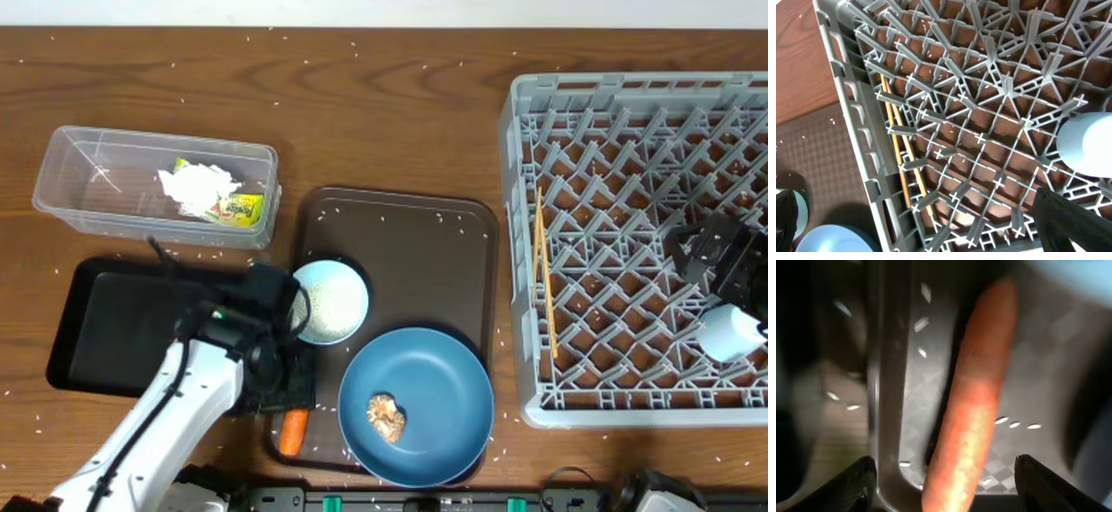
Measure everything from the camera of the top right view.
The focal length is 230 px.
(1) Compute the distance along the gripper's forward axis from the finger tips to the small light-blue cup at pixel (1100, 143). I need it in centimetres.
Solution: 10.6cm
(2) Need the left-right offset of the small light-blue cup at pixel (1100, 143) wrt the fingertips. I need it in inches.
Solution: Right: 6.4in
